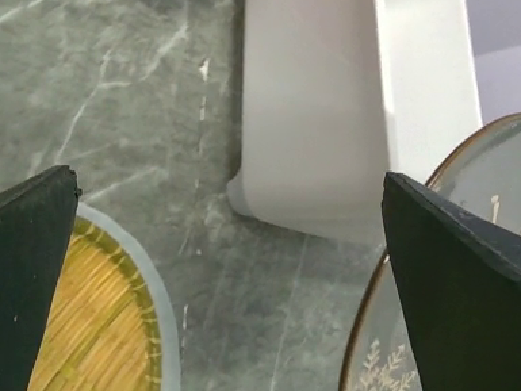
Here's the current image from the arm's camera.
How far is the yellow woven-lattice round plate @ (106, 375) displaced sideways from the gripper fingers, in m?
left by 0.074
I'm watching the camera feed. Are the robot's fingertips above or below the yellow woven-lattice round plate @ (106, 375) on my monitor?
above
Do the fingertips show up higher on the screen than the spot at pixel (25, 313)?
yes
